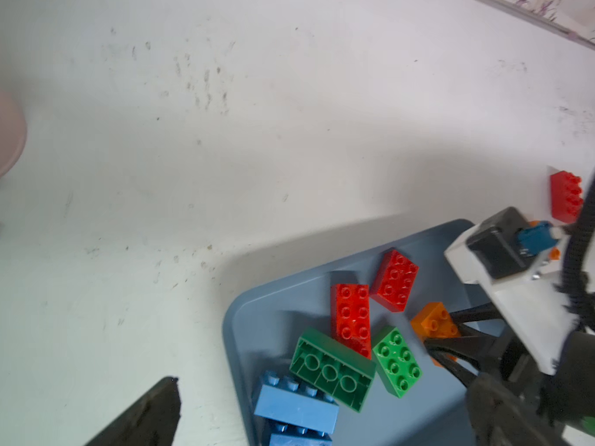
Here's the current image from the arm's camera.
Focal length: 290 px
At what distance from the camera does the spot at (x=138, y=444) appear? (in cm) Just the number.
7.9
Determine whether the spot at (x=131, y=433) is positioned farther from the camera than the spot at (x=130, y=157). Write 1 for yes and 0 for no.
0
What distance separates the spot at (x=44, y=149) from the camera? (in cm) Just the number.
25.3
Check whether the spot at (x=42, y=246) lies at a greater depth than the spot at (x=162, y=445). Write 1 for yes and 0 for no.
1
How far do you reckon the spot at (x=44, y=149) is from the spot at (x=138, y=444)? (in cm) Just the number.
25.8
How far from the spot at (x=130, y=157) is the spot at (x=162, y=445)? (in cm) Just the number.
23.3
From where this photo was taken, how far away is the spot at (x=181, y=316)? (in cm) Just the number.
24.7
